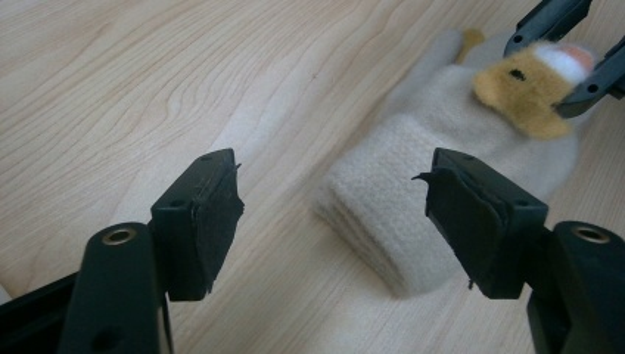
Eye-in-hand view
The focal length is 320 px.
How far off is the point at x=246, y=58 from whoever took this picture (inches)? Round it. Around 8 inches
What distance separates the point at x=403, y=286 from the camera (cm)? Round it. Around 15 centimetres
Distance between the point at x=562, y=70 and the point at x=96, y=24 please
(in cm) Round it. Around 25 centimetres
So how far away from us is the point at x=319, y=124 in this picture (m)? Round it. Around 0.20 metres
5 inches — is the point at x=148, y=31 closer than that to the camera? No
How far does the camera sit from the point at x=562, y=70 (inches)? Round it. Around 4 inches
